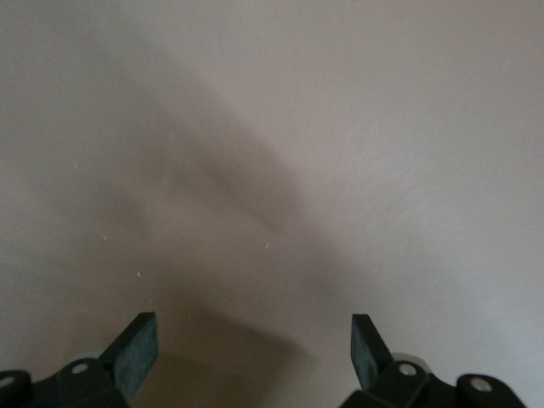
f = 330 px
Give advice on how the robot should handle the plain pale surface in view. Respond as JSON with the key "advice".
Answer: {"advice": "Approach slowly and avoid pressing or scraping the fingertips against it, since it is a broad surface with no visible edge or handle to grasp."}
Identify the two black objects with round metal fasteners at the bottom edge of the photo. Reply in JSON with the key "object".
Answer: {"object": "gripper fingers"}
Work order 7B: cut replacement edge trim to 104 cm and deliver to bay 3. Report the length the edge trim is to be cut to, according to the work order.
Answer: 104 cm
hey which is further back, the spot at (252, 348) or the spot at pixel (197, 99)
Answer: the spot at (252, 348)
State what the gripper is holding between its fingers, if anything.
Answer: Nothing; the fingers are apart
